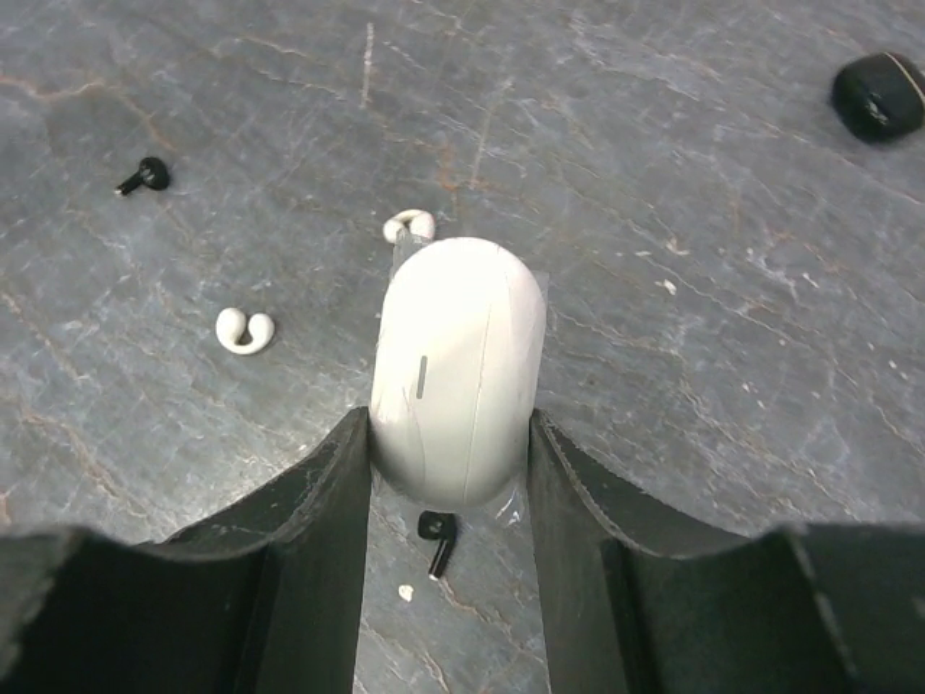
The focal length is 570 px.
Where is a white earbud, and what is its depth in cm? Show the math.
Position in the image: (233, 321)
Edges: (216, 327), (270, 338)
Apparent size = sqrt((270 - 216)**2 + (338 - 327)**2) = 55 px
Physical size ~ 2.8 cm
Depth = focal length * physical size / apparent size = 570 * 2.8 / 55 = 29.0 cm
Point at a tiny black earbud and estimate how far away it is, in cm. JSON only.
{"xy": [152, 174], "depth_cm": 32.1}
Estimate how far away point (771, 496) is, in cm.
26.5
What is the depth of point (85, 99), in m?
0.351
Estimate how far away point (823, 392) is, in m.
0.281
